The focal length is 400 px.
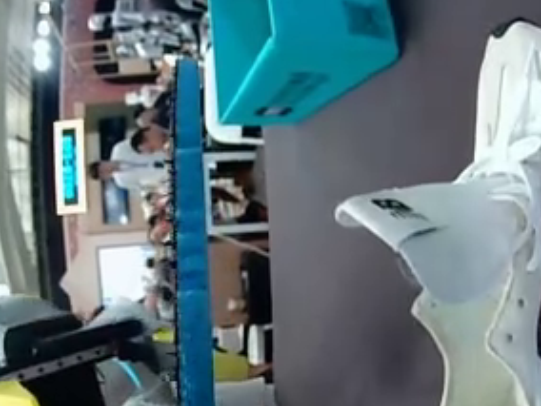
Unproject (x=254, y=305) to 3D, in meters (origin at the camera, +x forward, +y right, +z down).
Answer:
(2.670, -0.104, 0.697)

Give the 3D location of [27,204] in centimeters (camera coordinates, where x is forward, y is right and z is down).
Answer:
(596.2, -409.6, -9.5)

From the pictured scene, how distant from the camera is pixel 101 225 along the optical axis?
608.8 centimetres

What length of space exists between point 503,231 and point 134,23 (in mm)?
4928

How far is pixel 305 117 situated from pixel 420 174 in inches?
12.35

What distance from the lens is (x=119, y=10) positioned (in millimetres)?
4145

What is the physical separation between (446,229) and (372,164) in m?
0.341

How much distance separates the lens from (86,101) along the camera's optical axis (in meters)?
6.059

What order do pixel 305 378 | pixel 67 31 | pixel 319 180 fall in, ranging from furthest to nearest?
pixel 67 31
pixel 305 378
pixel 319 180

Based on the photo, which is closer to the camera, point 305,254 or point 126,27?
point 305,254

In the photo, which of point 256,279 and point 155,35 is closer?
point 256,279

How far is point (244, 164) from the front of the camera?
3.070 m

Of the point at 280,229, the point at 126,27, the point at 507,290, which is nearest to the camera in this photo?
the point at 507,290

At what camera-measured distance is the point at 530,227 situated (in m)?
0.161

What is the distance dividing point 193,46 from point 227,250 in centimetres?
323.2

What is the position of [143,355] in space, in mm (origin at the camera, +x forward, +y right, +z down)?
(236, -81, 98)

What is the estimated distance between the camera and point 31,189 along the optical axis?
600.3 cm

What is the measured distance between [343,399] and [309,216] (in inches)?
12.24

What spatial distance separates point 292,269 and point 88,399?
0.588 metres

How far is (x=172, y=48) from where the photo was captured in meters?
4.846

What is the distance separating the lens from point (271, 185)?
3.019ft

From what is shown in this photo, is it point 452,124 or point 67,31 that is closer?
point 452,124

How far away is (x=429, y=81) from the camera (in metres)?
0.359
